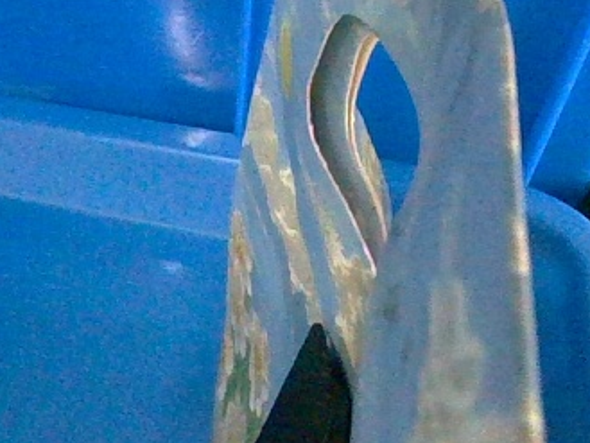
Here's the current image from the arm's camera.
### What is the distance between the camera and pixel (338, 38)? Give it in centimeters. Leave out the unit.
9.2

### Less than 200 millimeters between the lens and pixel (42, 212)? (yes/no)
No.

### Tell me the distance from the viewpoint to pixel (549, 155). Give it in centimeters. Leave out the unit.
24.6

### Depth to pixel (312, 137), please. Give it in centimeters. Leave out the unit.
10.1

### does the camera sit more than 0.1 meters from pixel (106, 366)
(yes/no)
Yes.

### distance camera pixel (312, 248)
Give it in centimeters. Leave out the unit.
9.8

